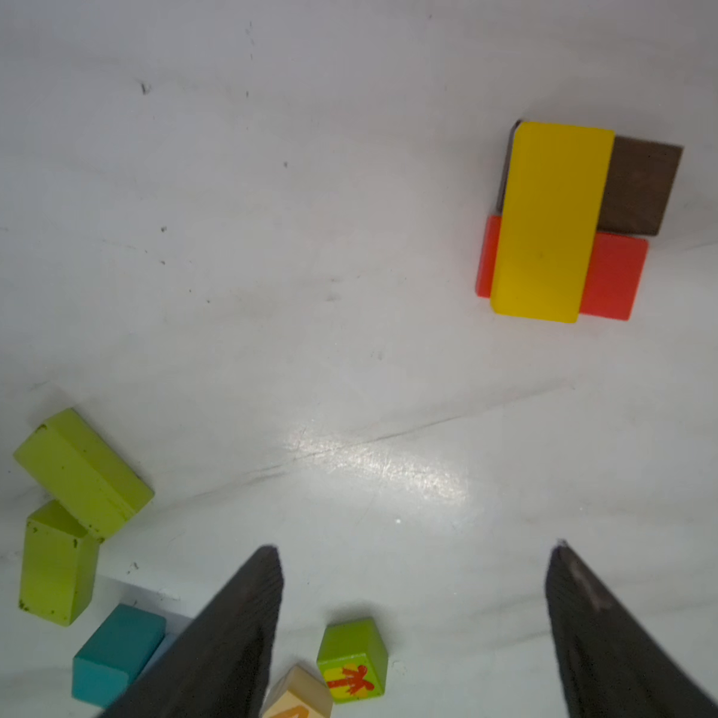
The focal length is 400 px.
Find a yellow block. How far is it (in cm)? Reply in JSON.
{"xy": [559, 160], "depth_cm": 13.2}
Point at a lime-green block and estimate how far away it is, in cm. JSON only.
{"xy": [64, 455], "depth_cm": 19.5}
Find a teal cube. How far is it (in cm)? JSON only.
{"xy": [112, 659], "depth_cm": 21.0}
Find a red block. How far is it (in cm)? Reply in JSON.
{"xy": [618, 252], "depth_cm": 15.1}
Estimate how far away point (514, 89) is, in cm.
15.4
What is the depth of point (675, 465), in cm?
18.6
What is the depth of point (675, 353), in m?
0.174
